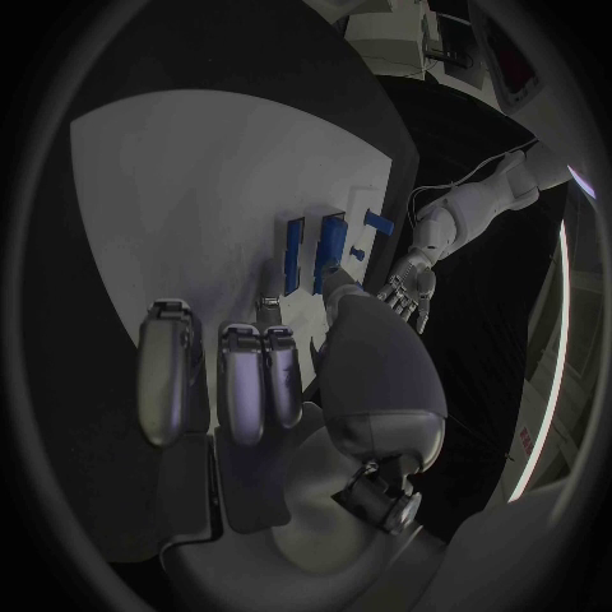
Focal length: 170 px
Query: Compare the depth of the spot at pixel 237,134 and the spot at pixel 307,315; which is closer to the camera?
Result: The spot at pixel 237,134
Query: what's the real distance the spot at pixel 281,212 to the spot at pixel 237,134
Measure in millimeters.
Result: 58 millimeters
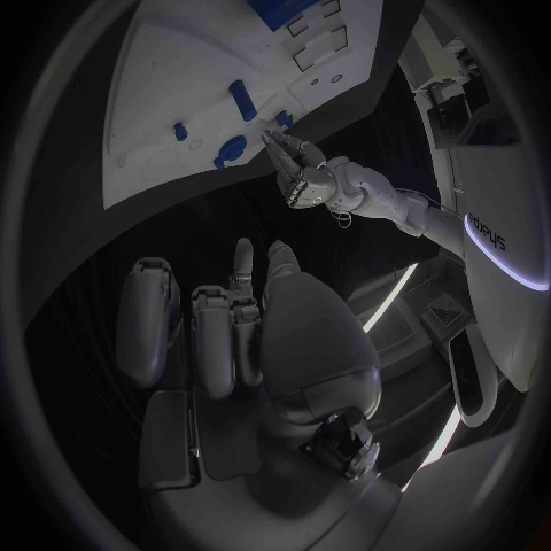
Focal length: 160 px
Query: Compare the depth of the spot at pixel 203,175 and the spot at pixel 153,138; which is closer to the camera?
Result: The spot at pixel 153,138
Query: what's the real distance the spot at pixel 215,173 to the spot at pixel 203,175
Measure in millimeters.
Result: 48 millimeters
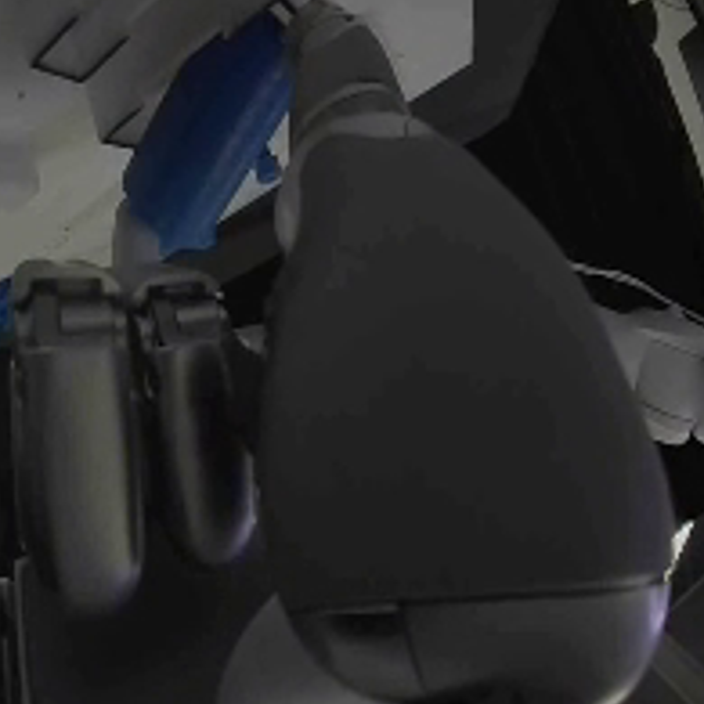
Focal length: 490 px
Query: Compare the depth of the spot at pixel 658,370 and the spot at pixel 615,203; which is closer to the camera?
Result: The spot at pixel 658,370
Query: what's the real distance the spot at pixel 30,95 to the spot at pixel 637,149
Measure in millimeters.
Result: 1374 millimeters
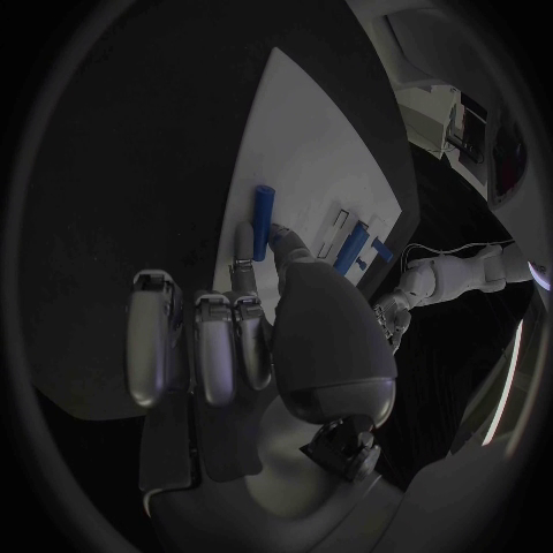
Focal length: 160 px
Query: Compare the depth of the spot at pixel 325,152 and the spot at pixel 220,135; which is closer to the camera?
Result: The spot at pixel 220,135
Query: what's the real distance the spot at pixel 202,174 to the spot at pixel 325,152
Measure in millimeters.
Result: 104 millimeters
